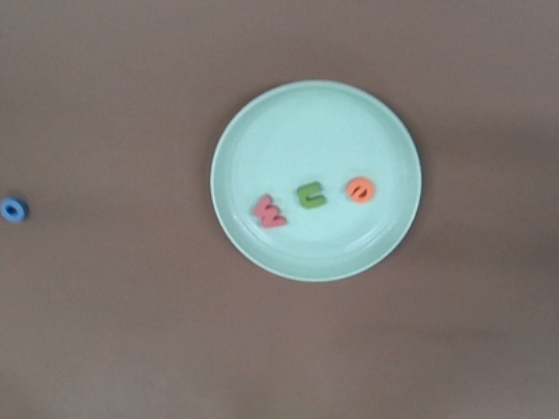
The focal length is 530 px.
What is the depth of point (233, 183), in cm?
51.9
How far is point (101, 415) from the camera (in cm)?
67.3
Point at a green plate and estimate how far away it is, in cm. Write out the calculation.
Pixel: (315, 135)
Edge pixels: (210, 181), (421, 181)
Span in pixels = 421 - 210 = 211 px
True span: about 19.9 cm
Depth = focal length * true span / span in pixels = 530 * 19.9 / 211 = 50.0 cm
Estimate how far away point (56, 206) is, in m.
0.55
